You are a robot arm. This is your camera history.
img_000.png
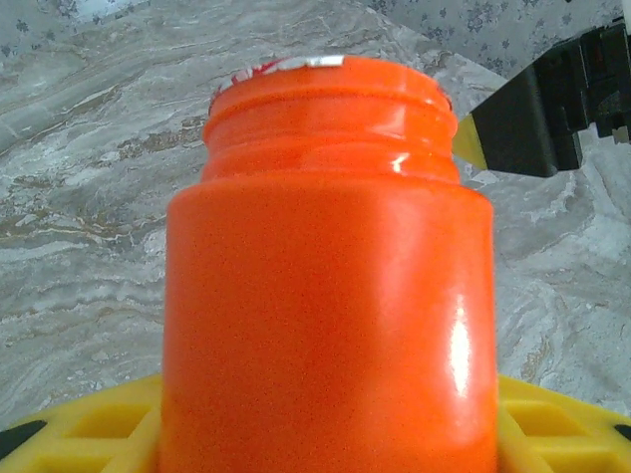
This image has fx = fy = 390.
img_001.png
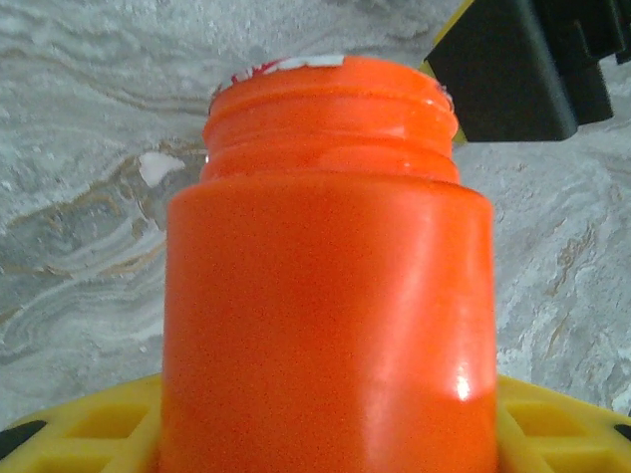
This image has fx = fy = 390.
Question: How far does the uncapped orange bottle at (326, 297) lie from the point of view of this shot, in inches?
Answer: 2.0 inches.

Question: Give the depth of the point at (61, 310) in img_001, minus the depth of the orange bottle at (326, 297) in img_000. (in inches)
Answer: 4.7 inches.

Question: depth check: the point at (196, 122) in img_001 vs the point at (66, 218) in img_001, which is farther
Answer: The point at (196, 122) in img_001.

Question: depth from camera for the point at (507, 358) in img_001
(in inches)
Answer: 8.8 inches.

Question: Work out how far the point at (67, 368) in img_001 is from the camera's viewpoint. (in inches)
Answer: 6.4 inches.

